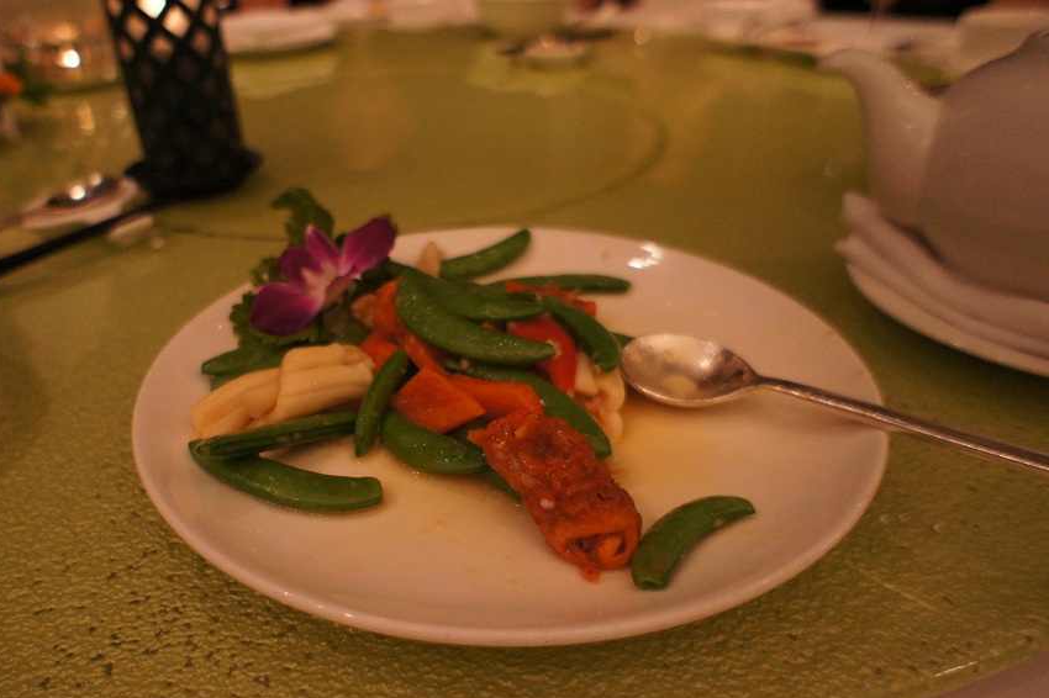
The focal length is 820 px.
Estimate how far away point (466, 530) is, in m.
0.31
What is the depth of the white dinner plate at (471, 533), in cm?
32.3
